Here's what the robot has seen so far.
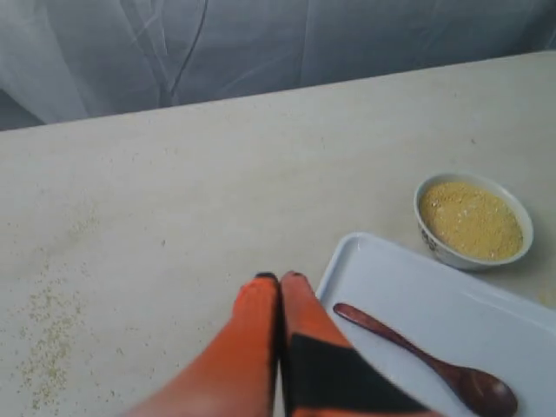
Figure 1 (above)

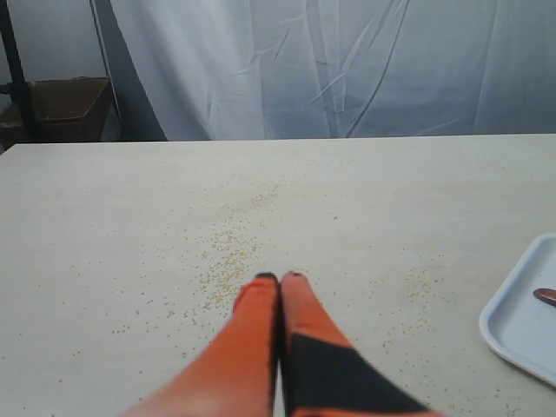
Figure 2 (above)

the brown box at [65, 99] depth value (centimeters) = 86.9
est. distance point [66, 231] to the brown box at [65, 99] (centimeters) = 48.3
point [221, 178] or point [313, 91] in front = point [221, 178]
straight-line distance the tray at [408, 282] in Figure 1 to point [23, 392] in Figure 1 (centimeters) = 38.7
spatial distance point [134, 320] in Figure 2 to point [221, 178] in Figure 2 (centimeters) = 25.5
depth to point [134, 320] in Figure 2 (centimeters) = 36.9
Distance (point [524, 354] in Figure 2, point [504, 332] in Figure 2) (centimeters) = 2.2
